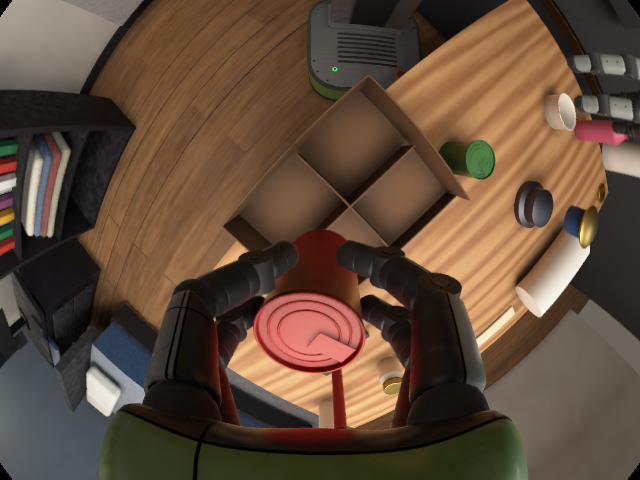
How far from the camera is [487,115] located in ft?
1.08

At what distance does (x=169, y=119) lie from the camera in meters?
0.97

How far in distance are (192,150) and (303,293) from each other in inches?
48.57

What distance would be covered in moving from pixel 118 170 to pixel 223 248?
2.921 ft

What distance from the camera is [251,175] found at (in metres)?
1.09

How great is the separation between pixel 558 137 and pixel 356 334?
0.69 meters

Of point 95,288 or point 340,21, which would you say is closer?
point 340,21

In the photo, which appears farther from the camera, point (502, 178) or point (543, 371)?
point (543, 371)

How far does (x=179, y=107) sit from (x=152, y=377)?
1.36 m

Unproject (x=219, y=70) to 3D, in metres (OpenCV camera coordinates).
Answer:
(-0.507, -0.854, 0.894)

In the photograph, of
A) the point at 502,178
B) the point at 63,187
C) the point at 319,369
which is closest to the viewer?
the point at 319,369

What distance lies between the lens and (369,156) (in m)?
0.36

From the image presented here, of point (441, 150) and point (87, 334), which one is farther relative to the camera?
point (87, 334)

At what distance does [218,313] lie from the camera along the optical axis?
8.2cm

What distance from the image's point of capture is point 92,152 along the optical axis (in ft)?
3.14

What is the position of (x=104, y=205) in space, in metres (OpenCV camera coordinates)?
(-1.469, -0.235, 1.114)

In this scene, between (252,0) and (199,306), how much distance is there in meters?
1.50

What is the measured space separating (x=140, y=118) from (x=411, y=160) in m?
1.44

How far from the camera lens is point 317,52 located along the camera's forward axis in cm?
68.4

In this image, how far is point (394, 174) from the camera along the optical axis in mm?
373

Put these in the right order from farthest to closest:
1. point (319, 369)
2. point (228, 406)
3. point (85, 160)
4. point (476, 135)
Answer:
point (85, 160) > point (476, 135) > point (319, 369) > point (228, 406)

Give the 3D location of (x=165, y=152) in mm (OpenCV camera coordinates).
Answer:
(-842, -477, 1029)

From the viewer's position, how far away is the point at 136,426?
2.1 cm
